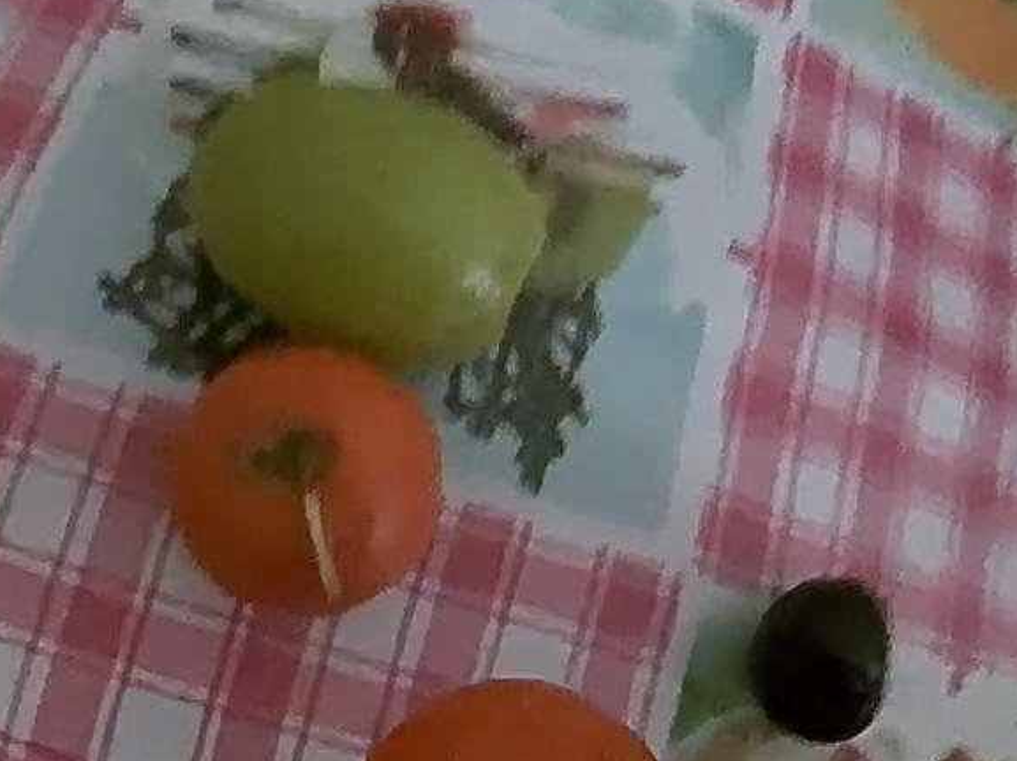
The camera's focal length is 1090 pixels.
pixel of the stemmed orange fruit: (x=309, y=478)
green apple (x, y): (x=376, y=219)
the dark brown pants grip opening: Not visible.
